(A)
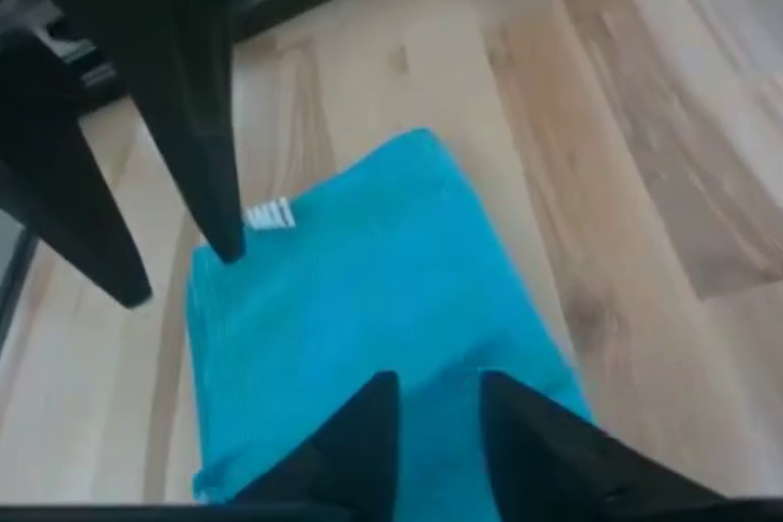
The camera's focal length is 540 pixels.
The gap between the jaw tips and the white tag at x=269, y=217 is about 19.8 cm.
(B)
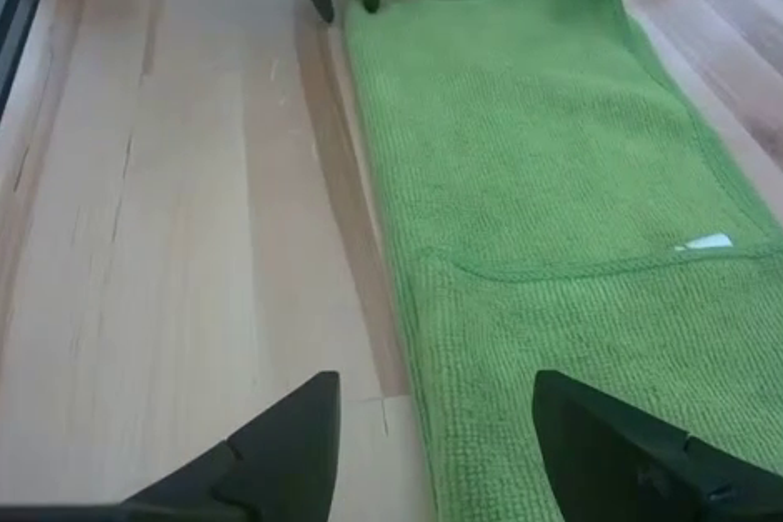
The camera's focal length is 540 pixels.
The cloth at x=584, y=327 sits 8.4 cm from the gripper's fingertips.
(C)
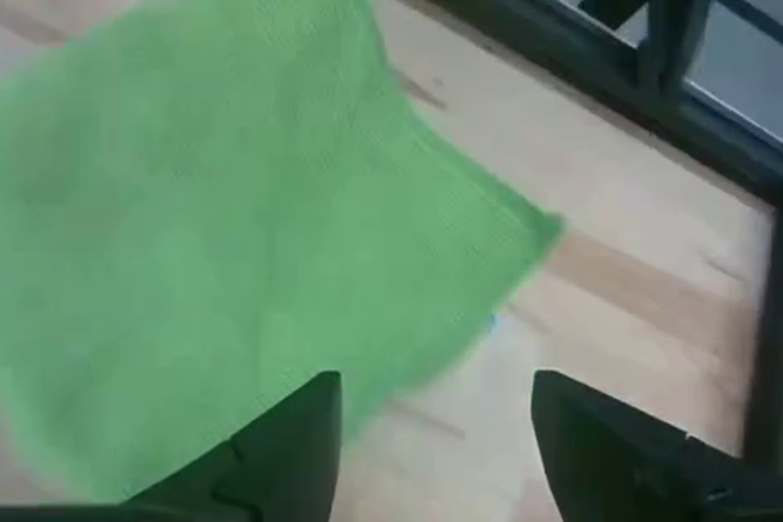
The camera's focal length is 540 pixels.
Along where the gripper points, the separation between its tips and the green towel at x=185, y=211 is 9.7 cm.
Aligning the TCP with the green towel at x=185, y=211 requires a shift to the left.
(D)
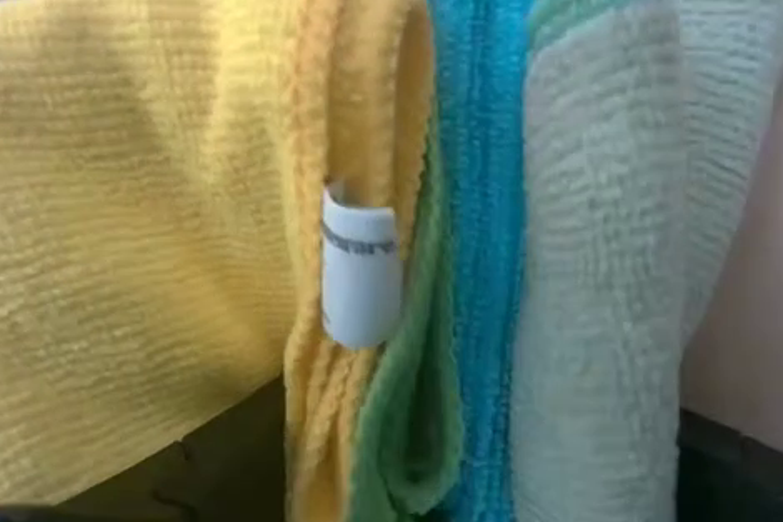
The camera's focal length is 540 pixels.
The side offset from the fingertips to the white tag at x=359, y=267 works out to 1.4 cm to the left.
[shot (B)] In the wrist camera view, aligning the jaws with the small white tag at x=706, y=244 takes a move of 10.6 cm to the right and 0.4 cm up.
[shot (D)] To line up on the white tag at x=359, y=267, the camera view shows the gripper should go up.
